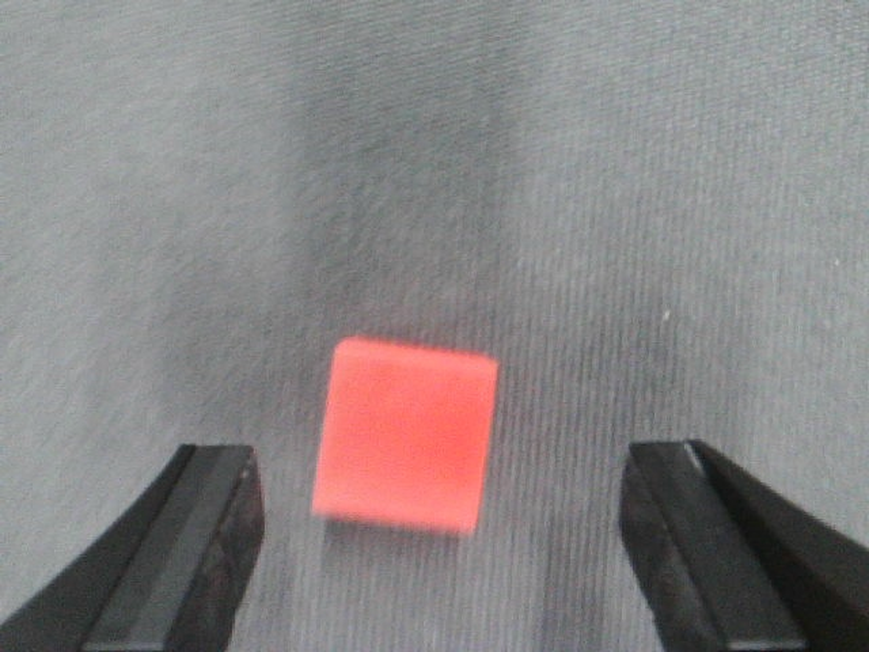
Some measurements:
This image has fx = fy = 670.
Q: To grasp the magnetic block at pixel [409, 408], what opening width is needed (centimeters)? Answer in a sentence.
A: The magnetic block at pixel [409, 408] is roughly 3.6 centimeters across.
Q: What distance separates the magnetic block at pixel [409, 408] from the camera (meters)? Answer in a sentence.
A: The distance from the camera to the magnetic block at pixel [409, 408] is 0.146 meters.
